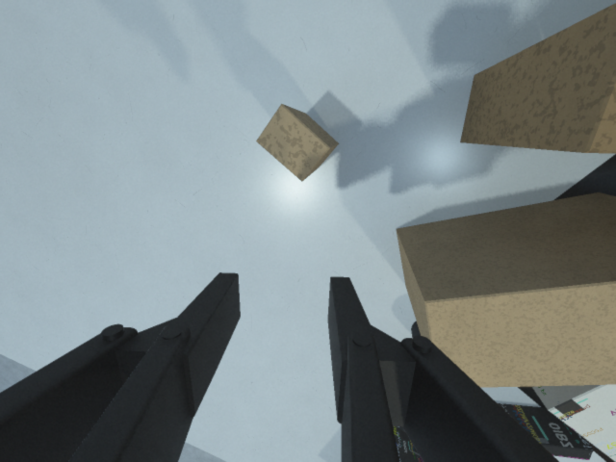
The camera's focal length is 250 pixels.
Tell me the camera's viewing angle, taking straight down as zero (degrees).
23 deg

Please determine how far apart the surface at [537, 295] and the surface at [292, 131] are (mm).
148 mm

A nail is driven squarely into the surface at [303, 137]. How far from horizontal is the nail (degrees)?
90 deg

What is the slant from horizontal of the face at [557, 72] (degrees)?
90 deg

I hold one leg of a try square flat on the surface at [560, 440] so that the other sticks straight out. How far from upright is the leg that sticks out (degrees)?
90 deg

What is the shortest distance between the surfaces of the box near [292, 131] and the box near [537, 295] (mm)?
88 mm

